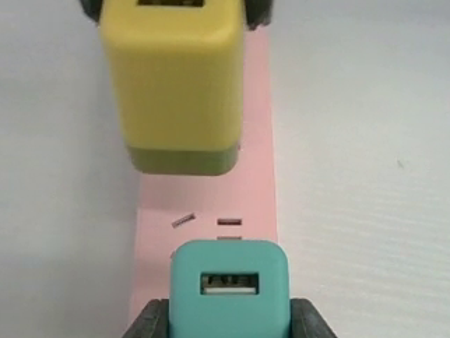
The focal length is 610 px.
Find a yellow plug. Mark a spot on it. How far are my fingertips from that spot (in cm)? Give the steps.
Where the fingertips would meet: at (233, 312), depth ≈ 14.9 cm
Yellow plug: at (172, 14), depth ≈ 10.7 cm
Ahead = object depth − fingertip depth = 10.7 − 14.9 = -4.2 cm
Right of the fingertips ≈ -1.0 cm
Down from the fingertips ≈ -5.8 cm
Total distance = √(ahead² + right² + down²) = √((-4.2)² + (-1.0)² + (-5.8)²) = 7.2 cm
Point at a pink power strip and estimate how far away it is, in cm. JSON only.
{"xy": [193, 207], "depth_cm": 19.2}
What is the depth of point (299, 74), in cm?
25.8
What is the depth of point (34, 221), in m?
0.219
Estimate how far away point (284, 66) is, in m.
0.260
